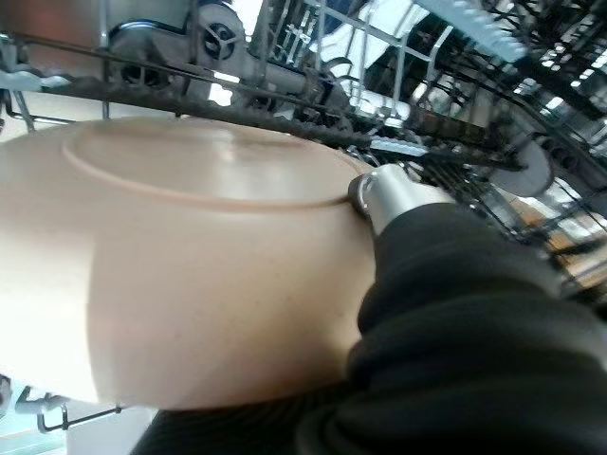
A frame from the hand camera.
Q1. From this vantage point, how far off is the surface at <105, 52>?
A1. Roughly 13.7cm

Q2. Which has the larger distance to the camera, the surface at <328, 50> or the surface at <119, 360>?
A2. The surface at <328, 50>

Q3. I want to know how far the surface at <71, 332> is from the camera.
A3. Roughly 7.0cm

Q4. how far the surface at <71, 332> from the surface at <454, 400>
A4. Roughly 8.3cm

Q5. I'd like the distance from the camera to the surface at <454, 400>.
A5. Roughly 4.3cm

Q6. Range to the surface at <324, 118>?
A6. Roughly 20.2cm

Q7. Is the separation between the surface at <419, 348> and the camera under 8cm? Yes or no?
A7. Yes

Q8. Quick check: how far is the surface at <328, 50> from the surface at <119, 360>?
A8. Roughly 23.1cm

